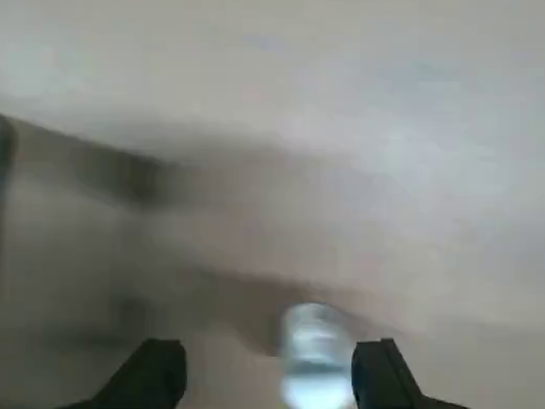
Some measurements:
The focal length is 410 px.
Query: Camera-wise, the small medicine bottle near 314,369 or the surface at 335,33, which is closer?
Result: The small medicine bottle near 314,369.
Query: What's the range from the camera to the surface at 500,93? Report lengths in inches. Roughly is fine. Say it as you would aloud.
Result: Eight inches.
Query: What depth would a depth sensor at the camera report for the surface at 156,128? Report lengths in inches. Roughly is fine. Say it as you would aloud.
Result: Eight inches.
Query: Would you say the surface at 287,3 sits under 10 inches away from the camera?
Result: Yes.
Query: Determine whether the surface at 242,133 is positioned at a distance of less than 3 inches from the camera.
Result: No.
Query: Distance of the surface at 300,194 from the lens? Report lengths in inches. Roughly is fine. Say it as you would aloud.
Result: Eight inches.
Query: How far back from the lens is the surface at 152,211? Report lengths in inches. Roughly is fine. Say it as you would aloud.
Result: Nine inches.
